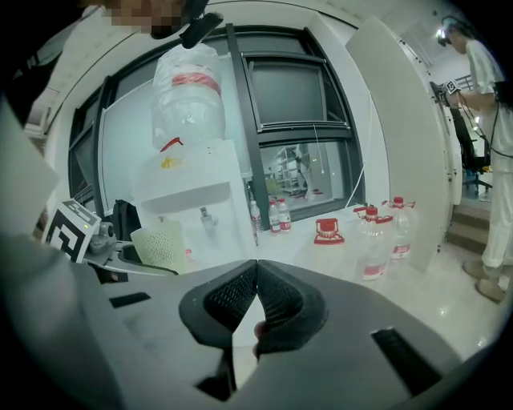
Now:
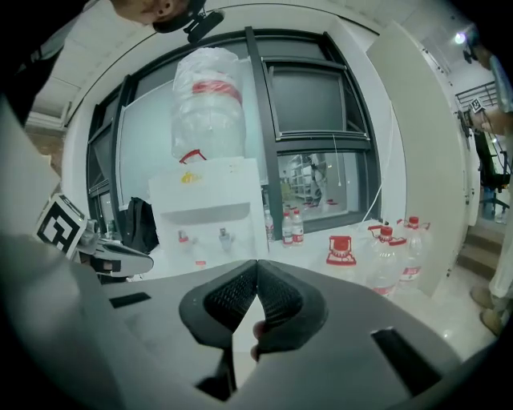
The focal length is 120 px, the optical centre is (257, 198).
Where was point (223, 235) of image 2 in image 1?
[204, 216]
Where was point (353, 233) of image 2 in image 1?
[340, 216]
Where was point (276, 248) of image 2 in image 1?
[265, 238]
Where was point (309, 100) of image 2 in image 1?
[290, 93]
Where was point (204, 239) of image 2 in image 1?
[187, 224]
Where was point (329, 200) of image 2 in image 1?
[315, 190]
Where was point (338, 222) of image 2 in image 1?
[324, 208]
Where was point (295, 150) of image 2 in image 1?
[277, 141]
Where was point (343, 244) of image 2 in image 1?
[330, 225]
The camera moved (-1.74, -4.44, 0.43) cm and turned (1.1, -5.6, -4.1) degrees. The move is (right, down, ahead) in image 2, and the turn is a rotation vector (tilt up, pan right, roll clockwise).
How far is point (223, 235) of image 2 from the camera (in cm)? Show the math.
Match in image 1: (204, 216)
Lens distortion: small
With the camera's turn undone = (204, 216) rotated by (-1.1, 5.6, 4.1) degrees = (216, 214)
Shift in y = 214 - 235 = -21 px
Pixels from centre = 214 - 198 = 16 px
Depth = (focal length * move down - pixels from centre * move ahead) / shift = (120 * (-4.44) - 16 * 0.43) / (-21) = (-532.8 - 6.88) / (-21) = -539.68 / (-21) = 25.7 cm
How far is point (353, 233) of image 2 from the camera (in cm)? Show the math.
Match in image 1: (340, 216)
Lens distortion: too large to triangulate
Depth by eye ≈ 70.5 cm
